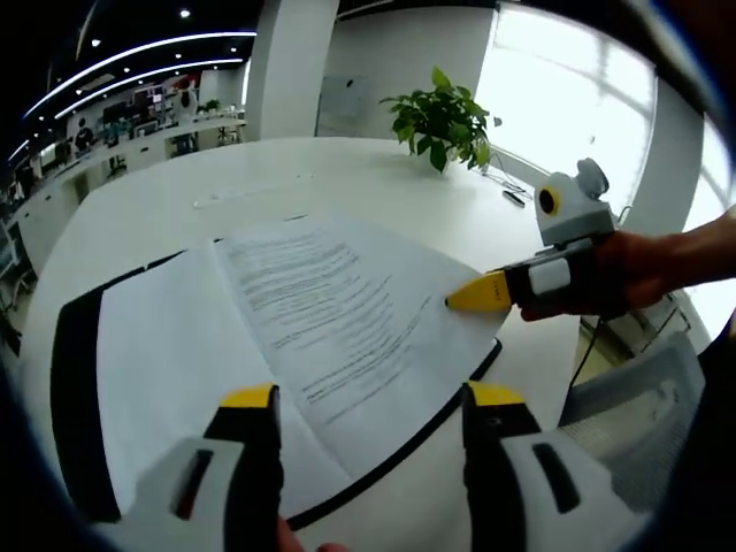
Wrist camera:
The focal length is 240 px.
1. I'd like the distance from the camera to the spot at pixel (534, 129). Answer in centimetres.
152.7
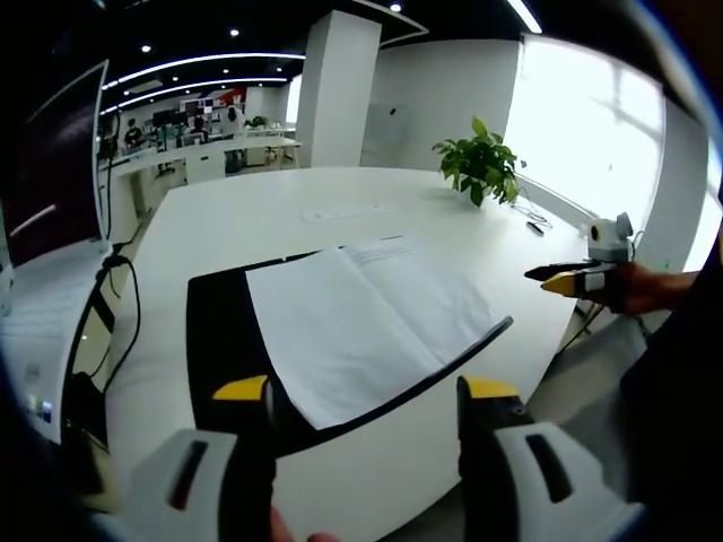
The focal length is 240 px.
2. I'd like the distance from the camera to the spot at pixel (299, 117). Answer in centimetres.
257.4
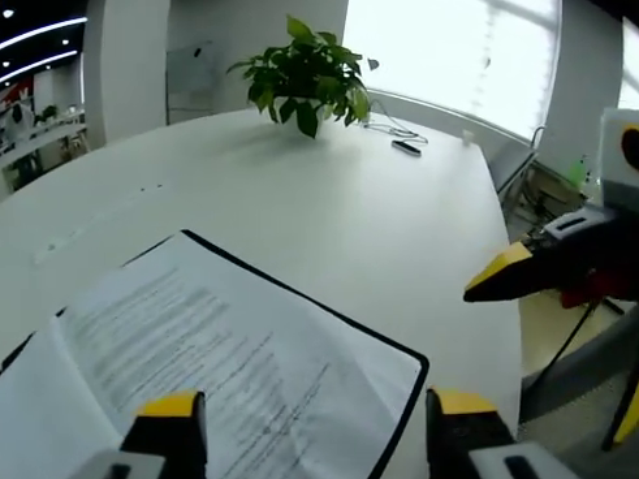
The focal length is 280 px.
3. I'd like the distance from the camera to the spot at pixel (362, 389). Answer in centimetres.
16.8
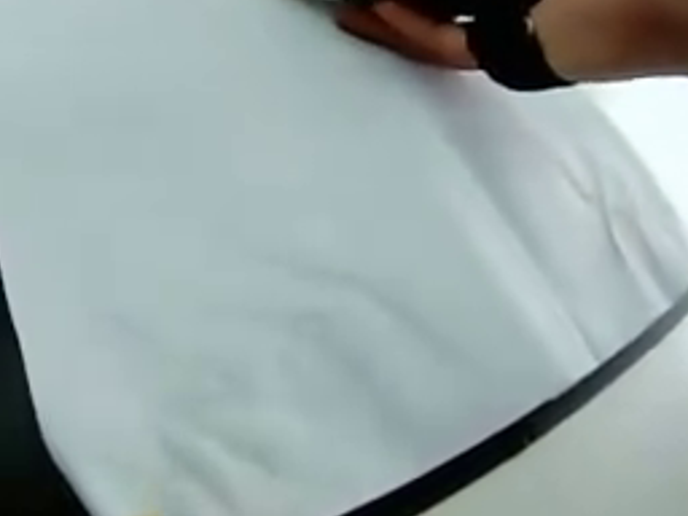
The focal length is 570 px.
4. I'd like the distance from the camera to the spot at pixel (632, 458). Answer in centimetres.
19.8
